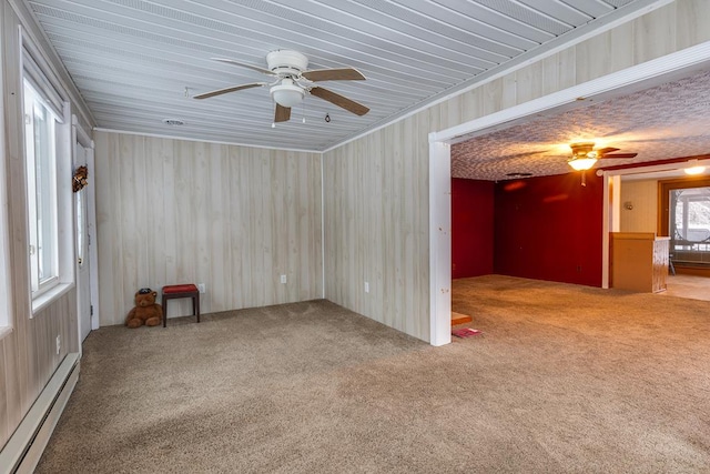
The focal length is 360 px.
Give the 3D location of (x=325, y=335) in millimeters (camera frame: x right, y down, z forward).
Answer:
(-308, 1034, 3770)

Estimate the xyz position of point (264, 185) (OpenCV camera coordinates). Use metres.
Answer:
(-1.29, -0.73, 5.12)

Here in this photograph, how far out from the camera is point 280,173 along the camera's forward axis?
205 inches

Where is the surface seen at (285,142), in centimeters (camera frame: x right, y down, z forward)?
(-95, -129, 492)

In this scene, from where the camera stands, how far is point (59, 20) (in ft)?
6.59

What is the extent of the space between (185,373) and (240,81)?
237 centimetres

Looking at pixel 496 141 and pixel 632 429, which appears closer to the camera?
pixel 632 429

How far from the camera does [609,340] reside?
355cm

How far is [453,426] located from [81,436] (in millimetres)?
2094

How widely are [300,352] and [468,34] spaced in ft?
9.23

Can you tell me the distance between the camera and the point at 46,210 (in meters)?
2.69

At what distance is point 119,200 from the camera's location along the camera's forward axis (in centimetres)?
430

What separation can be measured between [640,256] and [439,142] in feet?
16.5

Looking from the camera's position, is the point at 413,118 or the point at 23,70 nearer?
the point at 23,70

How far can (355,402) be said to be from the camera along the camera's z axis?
2.37m

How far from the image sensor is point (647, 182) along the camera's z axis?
8.68m

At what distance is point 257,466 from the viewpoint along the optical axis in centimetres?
176

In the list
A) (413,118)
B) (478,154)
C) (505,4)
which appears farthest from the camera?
(478,154)

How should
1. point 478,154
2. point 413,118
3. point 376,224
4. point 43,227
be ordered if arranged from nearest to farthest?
point 43,227 → point 413,118 → point 376,224 → point 478,154

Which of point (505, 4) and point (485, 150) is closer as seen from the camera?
point (505, 4)

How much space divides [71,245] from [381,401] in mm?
2737

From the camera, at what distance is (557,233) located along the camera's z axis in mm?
7230

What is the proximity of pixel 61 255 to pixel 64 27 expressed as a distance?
1.69 meters
